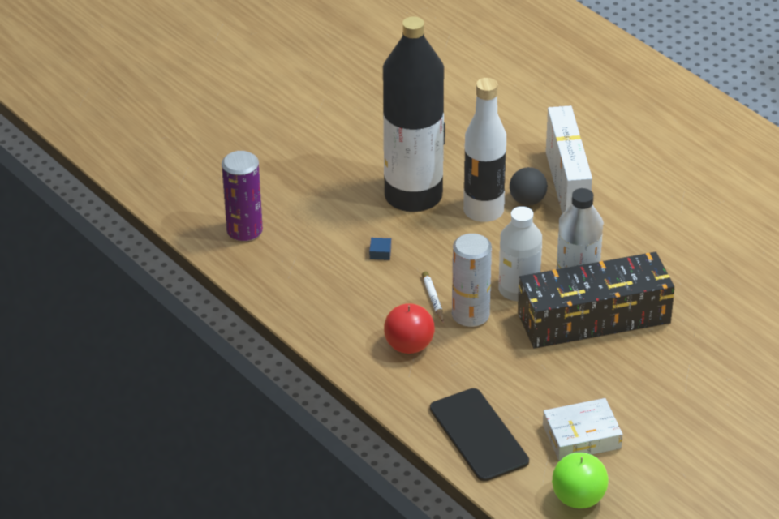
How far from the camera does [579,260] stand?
3.056m

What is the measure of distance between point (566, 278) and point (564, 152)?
0.857ft

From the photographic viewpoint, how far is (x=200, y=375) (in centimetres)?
261.4

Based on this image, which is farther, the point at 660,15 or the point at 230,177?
the point at 660,15

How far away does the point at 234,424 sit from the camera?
102.34 inches

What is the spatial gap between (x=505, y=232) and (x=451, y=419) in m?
0.295

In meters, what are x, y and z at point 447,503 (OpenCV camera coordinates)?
(0.104, 0.437, 3.923)

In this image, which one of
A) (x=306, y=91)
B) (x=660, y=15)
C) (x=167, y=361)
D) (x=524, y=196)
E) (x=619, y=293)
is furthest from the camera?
(x=660, y=15)

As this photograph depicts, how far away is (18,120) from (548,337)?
959 millimetres

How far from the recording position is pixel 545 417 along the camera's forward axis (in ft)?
9.478

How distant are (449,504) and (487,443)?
1.061 meters

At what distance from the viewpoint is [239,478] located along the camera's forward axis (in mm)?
2659

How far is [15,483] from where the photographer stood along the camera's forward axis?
131.95 inches

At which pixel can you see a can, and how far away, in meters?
(471, 280), 2.993 meters

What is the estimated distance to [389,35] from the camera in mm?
3579

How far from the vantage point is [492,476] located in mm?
2836

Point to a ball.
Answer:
(528, 186)

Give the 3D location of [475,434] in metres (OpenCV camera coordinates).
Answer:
(0.113, 0.231, 2.890)

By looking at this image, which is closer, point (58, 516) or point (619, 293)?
point (619, 293)
